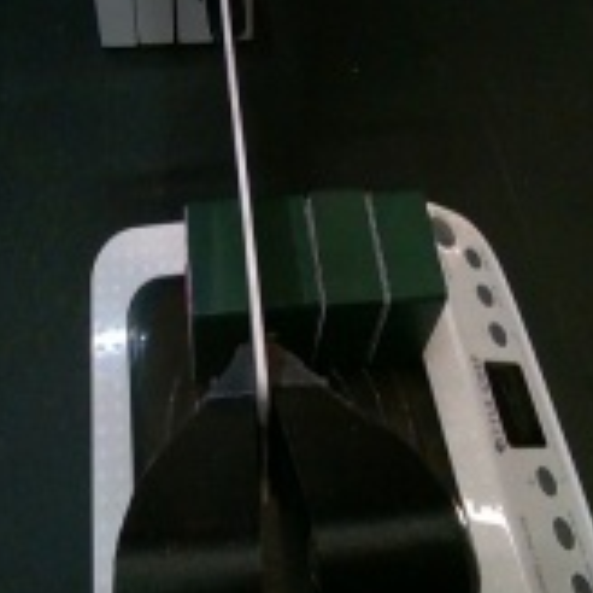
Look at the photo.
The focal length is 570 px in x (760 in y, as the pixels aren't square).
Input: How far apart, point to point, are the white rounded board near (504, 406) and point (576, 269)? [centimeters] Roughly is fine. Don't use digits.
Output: ten centimetres
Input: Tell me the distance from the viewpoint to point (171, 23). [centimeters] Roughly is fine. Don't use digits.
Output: thirty-two centimetres
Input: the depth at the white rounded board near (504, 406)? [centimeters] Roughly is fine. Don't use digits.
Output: twenty-three centimetres
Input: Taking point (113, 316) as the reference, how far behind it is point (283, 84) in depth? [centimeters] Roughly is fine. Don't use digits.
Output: ten centimetres
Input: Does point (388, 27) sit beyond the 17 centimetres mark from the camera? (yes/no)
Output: yes
